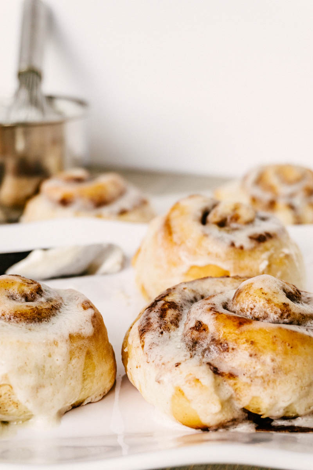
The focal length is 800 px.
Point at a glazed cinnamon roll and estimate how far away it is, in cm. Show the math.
Location: (214, 246)
Endpoints: (139, 249), (294, 242)
Span in pixels = √((294 - 139)² + (249 - 242)²) = 155 px
Actual span ≈ 7.6 cm
Depth = focal length × actual span / span in pixels = 800 × 7.6 / 155 = 39.2 cm
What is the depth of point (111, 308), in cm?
39.5
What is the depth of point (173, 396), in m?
0.307
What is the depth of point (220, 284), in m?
0.350
